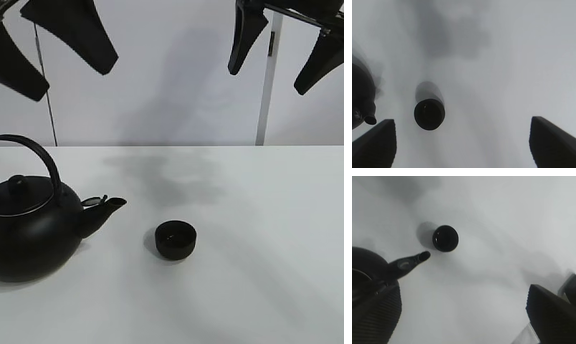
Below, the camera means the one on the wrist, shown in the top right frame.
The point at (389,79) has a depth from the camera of 0.40 m.
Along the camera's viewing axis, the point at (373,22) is 0.38 m out.
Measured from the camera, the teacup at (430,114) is 0.38 m away.
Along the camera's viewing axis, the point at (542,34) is 0.33 m out.
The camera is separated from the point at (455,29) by 0.36 m.
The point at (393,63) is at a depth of 0.39 m.
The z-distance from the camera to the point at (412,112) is 0.40 m.
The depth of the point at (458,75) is 0.37 m.
